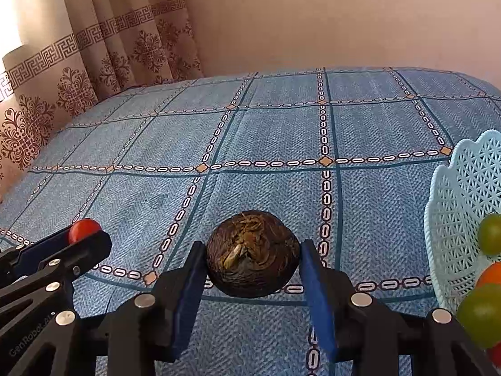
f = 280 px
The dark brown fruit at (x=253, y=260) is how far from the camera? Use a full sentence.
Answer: Seen from the camera, the dark brown fruit at (x=253, y=260) lies at a depth of 10 cm.
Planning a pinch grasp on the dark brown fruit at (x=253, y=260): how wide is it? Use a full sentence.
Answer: To fit around the dark brown fruit at (x=253, y=260), the fingers should spread 4 cm.
